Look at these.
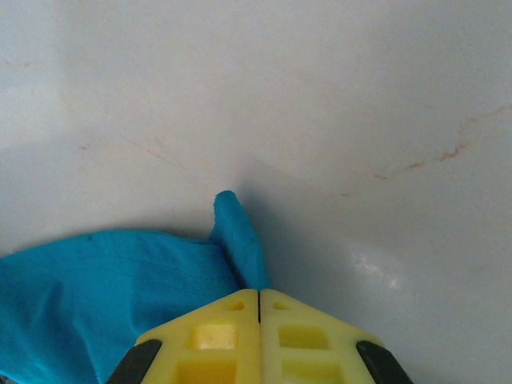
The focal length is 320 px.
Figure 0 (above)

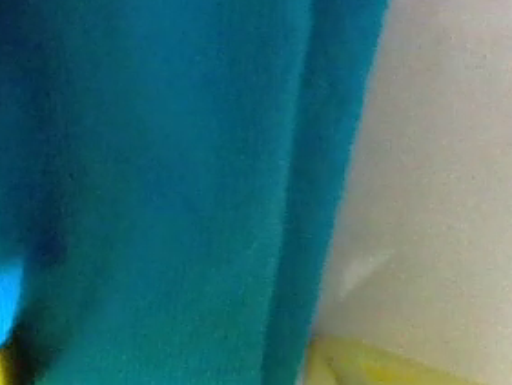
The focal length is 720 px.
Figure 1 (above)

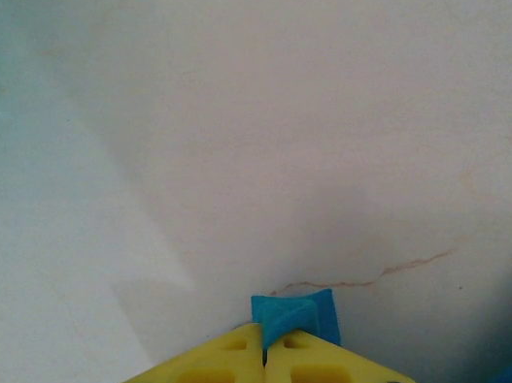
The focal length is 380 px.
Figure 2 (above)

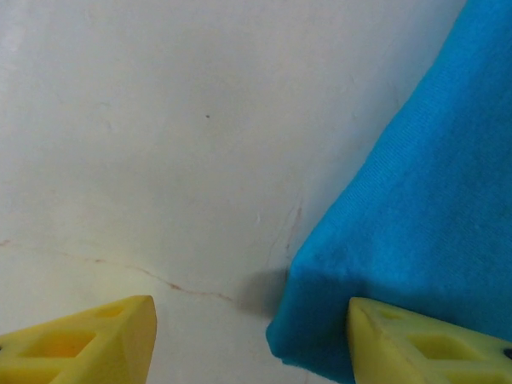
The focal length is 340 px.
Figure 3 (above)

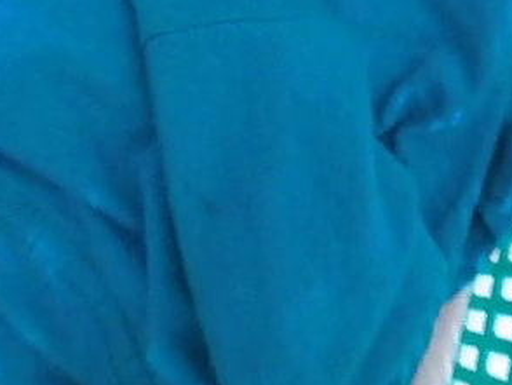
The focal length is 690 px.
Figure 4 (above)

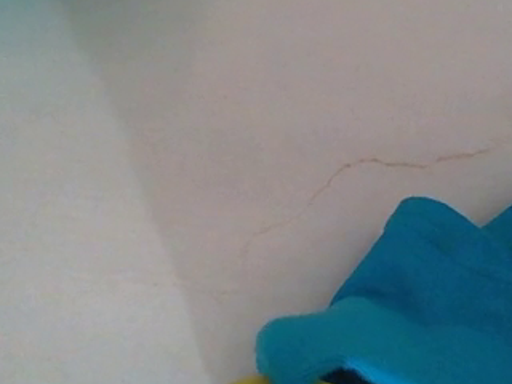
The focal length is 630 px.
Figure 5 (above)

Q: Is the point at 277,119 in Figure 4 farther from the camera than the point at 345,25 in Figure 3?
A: yep
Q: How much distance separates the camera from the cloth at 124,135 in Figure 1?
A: around 77 millimetres
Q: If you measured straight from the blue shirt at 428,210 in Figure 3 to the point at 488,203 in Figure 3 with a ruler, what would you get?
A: around 17 millimetres
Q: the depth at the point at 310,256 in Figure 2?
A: around 149 millimetres
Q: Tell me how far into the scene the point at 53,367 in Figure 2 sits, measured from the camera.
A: around 166 millimetres
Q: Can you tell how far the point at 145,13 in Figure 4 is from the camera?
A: around 142 millimetres
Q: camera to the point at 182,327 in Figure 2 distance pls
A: around 156 millimetres
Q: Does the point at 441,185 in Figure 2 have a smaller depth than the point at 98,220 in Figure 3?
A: nope
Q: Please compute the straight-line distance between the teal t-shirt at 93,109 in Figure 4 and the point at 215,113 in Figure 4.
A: around 25 millimetres
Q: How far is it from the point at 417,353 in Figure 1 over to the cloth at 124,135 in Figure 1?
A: around 46 millimetres
